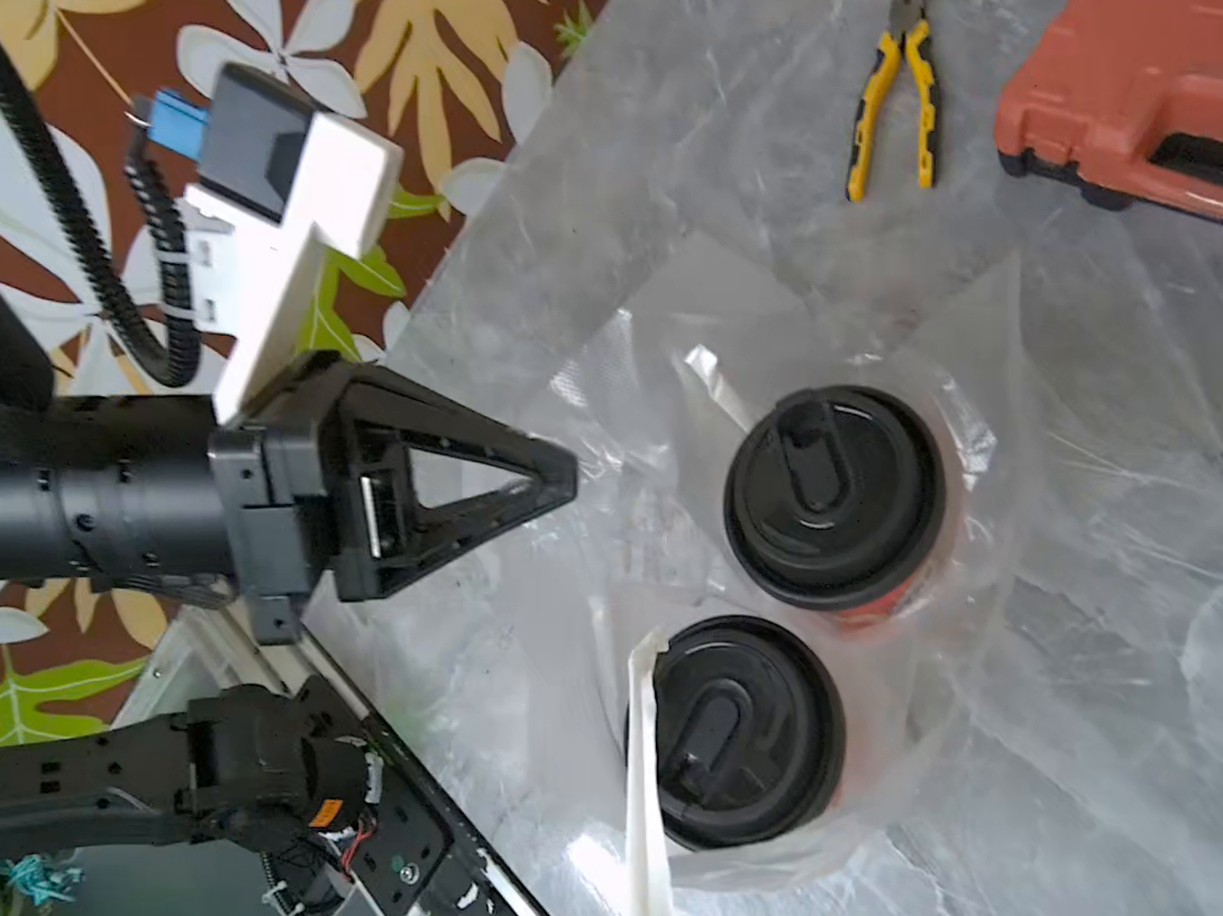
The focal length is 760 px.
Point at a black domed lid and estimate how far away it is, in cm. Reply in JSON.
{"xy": [838, 482], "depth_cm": 29.7}
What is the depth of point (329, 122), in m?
0.20
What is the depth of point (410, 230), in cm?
74.1
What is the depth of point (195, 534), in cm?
24.0
